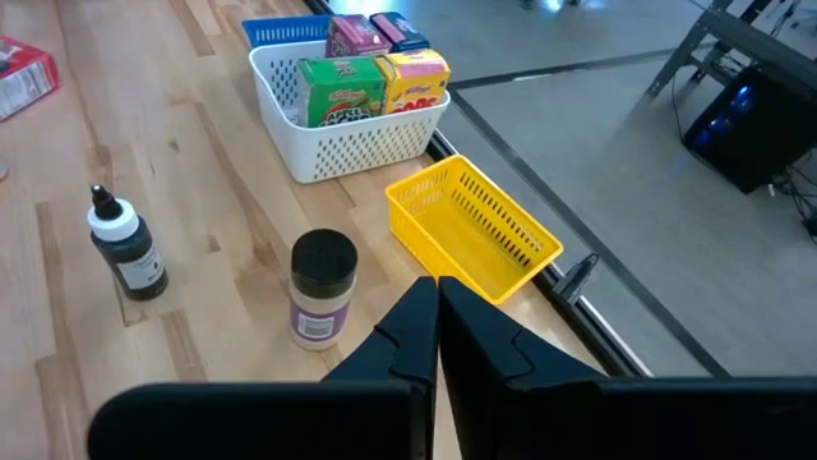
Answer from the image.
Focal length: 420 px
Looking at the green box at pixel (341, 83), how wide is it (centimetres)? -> About 7.9 centimeters
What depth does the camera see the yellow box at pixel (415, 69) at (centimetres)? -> About 41.0 centimeters
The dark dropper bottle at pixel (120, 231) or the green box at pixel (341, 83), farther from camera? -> The green box
